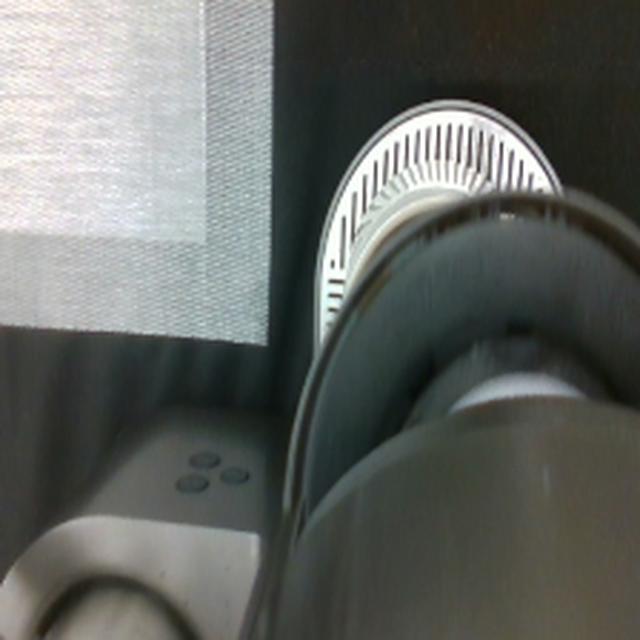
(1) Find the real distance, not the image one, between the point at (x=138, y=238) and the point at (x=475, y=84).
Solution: approx. 21.6cm
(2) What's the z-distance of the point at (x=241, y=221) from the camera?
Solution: approx. 43.5cm
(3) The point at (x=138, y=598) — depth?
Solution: approx. 32.6cm
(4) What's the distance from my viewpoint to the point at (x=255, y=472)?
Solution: approx. 36.6cm
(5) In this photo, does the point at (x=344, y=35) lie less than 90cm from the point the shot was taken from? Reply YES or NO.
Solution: YES
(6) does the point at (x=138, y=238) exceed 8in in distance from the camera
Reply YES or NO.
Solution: YES
